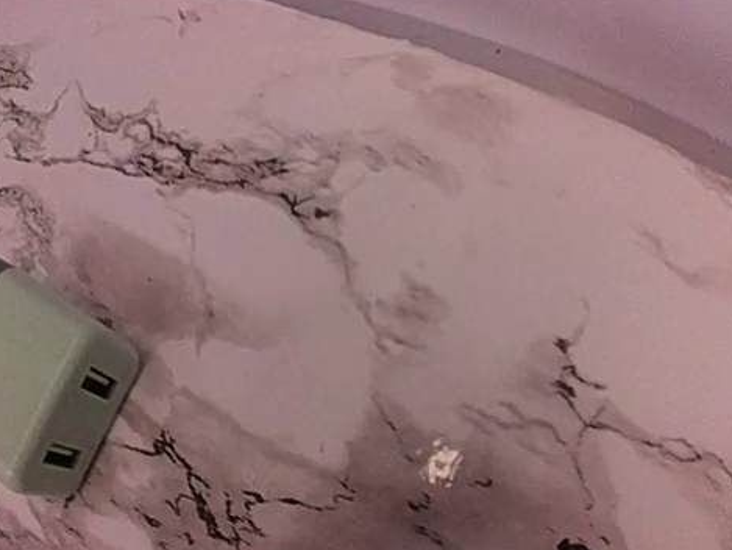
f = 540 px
* **distance from camera to pixel (x=359, y=42):** 16.2 cm
* **pixel (x=707, y=324) z distance from camera:** 11.2 cm
* **pixel (x=19, y=252) depth estimate:** 13.9 cm
* **pixel (x=13, y=471) range from camera:** 8.5 cm
* **measured depth of pixel (x=570, y=311):** 11.7 cm
* **camera depth of pixel (x=295, y=8):** 18.1 cm
